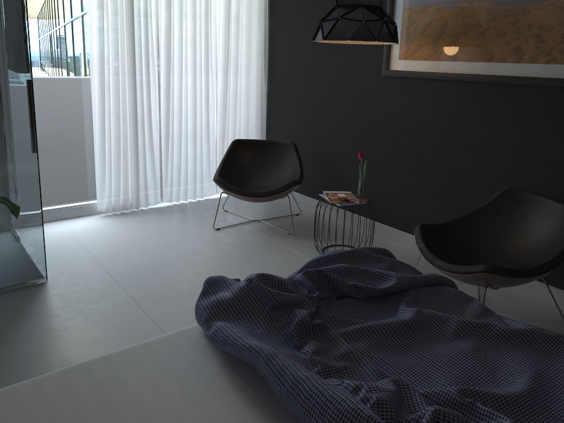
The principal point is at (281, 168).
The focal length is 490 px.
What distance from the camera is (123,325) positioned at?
8.65 ft

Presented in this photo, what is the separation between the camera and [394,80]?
3881mm

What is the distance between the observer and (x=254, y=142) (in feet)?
15.1

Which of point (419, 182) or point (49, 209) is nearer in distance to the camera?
point (419, 182)

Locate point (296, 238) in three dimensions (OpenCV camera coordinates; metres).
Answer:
(0.12, 0.58, 4.01)

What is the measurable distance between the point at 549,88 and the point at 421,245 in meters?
1.23

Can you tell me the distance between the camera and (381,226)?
4140 mm

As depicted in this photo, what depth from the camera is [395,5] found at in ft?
12.4

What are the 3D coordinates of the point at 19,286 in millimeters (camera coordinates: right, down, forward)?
(-1627, 735, 3015)

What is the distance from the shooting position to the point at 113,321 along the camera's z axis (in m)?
2.68

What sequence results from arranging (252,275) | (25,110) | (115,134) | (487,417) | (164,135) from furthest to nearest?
(164,135)
(115,134)
(25,110)
(252,275)
(487,417)

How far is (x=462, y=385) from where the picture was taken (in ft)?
4.72

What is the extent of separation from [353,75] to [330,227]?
4.42 ft

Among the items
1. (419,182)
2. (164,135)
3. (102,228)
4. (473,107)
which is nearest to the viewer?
(473,107)

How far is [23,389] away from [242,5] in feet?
13.5

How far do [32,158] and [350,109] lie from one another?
2.55m

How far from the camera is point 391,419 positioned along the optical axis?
48.2 inches

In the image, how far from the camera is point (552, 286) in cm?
306

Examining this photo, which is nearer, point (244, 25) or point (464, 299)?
point (464, 299)

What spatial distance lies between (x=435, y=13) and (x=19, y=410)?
11.0 feet

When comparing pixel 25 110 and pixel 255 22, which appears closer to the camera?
pixel 25 110

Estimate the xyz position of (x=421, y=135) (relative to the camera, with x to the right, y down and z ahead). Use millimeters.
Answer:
(1070, -252, 3728)

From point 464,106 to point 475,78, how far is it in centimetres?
22
